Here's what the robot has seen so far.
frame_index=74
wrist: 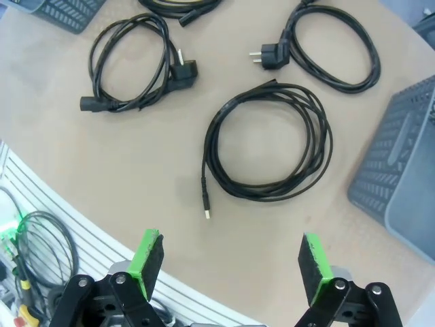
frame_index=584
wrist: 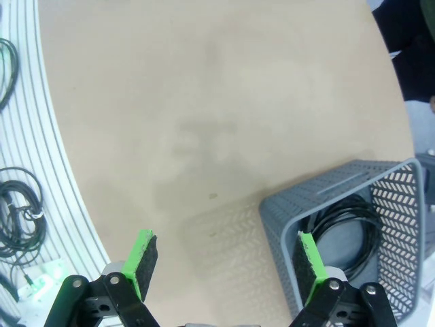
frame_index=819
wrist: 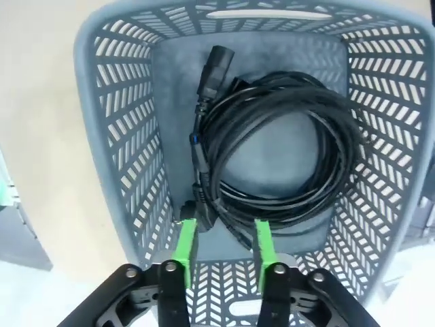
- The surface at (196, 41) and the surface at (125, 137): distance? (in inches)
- 4.6 inches
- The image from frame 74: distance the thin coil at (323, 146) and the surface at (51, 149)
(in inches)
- About 17.2 inches.
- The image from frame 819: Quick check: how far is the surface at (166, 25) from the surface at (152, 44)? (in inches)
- 2.3 inches
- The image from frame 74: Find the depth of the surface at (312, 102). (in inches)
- It's about 11.7 inches away.
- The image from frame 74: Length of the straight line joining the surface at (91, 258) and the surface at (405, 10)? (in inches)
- approx 34.1 inches
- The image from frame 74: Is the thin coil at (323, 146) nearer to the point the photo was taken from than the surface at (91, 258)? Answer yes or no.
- Yes
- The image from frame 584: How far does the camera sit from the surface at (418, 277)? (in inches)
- I'd estimate 11.3 inches.
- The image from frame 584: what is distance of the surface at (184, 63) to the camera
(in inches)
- Its depth is about 12.9 inches.
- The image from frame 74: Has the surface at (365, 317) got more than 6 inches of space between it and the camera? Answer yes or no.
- No
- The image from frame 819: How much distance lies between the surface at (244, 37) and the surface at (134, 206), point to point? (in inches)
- My estimate is 6.9 inches.
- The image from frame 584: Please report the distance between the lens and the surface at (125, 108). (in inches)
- 12.8 inches from the camera.
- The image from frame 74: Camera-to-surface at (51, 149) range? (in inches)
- Roughly 14.2 inches from the viewpoint.
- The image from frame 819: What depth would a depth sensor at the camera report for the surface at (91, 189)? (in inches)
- I'd estimate 10.9 inches.
